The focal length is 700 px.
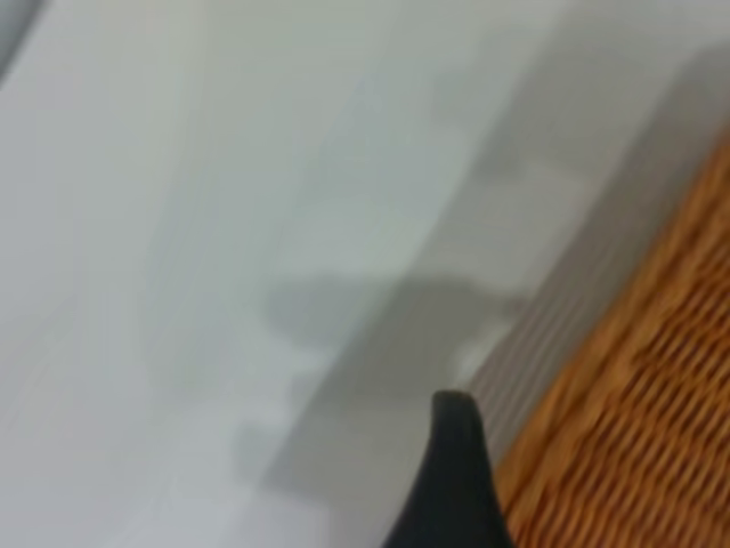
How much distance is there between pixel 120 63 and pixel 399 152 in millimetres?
131

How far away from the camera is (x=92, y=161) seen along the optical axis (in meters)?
0.307

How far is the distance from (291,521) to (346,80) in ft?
0.610

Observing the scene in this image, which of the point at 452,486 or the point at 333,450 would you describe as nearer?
the point at 452,486

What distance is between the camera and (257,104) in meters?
0.301

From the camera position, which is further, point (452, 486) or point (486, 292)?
point (486, 292)

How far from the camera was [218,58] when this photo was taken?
306 millimetres

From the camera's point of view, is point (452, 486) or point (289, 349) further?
point (289, 349)

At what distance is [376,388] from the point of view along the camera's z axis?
11.42 inches

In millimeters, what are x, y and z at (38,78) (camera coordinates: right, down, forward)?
(-147, -90, 311)

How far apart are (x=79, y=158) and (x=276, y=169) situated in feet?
0.288

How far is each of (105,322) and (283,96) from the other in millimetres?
123

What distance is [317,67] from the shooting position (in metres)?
0.300

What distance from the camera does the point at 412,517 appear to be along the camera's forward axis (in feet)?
0.284

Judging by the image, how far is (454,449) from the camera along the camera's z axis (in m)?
0.103

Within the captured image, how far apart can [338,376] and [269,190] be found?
0.277ft

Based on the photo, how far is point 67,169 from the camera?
308 millimetres

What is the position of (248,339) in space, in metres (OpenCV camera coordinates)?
(-0.053, 0.024, 0.295)

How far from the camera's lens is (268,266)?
0.296 meters

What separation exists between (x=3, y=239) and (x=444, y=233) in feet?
0.625

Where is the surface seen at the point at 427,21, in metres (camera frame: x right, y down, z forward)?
(0.023, -0.110, 0.297)
